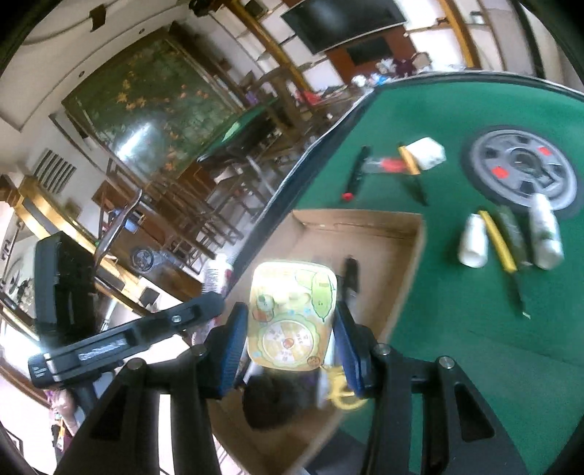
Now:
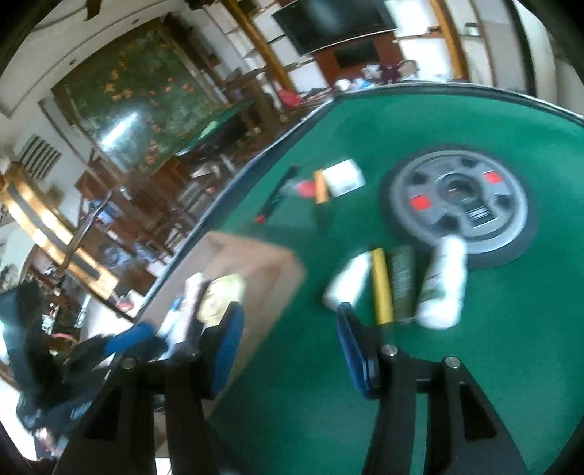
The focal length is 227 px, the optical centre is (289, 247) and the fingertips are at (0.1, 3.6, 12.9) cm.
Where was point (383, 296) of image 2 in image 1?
[503, 247]
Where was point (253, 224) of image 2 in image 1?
[340, 201]
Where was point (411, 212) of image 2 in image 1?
[497, 180]
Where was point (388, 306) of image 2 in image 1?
[509, 256]
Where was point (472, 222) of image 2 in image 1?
[542, 186]
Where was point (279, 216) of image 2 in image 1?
[367, 192]
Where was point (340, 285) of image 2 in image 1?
[470, 240]
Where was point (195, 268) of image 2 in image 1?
[277, 252]
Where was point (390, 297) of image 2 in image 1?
[508, 248]
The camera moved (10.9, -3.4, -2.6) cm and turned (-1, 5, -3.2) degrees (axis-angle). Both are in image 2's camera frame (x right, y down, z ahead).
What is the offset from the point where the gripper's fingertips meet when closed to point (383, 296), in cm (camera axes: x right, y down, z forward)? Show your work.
In image 1: (503, 247)
Lens distortion: too large to triangulate
Estimated depth ≈ 18.6 cm
Right of the camera ≈ 8.3 cm
Down from the camera ≈ 4.3 cm
From the fingertips = (right, down, depth) − fingertips = (8.3, 4.3, 18.6) − (0.1, 3.6, 12.9) = (8.2, 0.7, 5.7) cm
Would the fingertips close on that exact spot? no
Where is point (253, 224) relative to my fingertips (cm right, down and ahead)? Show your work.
In image 1: (340, 201)
Lens distortion: small
With the camera's turn undone = (340, 201) rotated by (1, -5, 3.2) degrees = (322, 200)
Shift in x = 322 − 253 = 69 px
Pixels from centre = 322 − 289 = 33 px
Depth = (focal length × move right − pixels from centre × move ahead) ÷ shift = (227 × 10.9 − 33 × (-2.6)) ÷ 69 = (2474.3 − (-85.8)) ÷ 69 = 2560.1 ÷ 69 = 37.1 cm
Right of the camera = (x − centre x) × depth ÷ focal length = (253 − 289) × 37.1 ÷ 227 = -5.9 cm
Down from the camera = (y − centre y) × depth ÷ focal length = (224 − 247) × 37.1 ÷ 227 = -3.8 cm
From the fingertips = (right, down, depth) − fingertips = (-5.9, -3.8, 37.1) − (0.1, 3.6, 12.9) = (-6.0, -7.4, 24.2) cm
Would the fingertips close on that exact spot? no
